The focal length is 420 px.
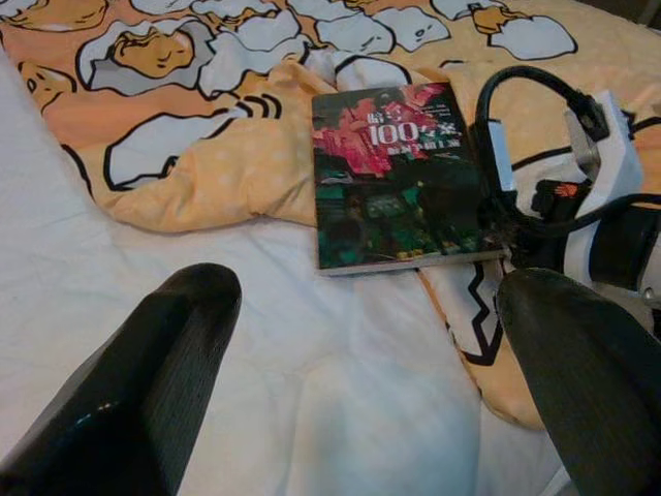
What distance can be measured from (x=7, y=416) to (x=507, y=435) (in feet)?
1.01

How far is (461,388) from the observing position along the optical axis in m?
0.27

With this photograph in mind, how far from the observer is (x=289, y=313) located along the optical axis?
300mm

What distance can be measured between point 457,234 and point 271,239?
0.14m

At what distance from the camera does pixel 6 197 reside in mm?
362

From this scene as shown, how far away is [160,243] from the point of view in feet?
1.10

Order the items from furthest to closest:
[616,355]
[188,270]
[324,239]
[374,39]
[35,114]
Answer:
[374,39] > [35,114] > [324,239] > [188,270] > [616,355]

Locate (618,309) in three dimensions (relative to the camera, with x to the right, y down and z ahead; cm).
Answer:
(5.0, 1.1, 7.4)

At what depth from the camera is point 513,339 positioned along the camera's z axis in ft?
0.32

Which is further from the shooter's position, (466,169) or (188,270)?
(466,169)

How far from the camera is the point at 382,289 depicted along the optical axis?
312 millimetres

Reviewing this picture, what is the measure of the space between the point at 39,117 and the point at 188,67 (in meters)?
0.17

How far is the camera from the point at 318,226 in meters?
0.33

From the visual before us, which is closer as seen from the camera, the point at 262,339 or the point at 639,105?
the point at 262,339

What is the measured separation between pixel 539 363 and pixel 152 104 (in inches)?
18.30

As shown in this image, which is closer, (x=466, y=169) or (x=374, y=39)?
(x=466, y=169)

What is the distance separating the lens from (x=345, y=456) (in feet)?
0.81

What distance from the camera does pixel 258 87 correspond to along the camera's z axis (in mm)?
422

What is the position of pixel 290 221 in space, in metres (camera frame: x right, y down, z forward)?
(-0.037, -0.022, 0.350)

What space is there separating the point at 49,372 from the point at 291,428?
0.524ft

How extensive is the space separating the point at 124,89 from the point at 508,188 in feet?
1.43

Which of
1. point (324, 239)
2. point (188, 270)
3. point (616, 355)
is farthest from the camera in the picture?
point (324, 239)

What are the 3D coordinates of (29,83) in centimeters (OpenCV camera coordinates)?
(-34.4, -18.5, 46.7)
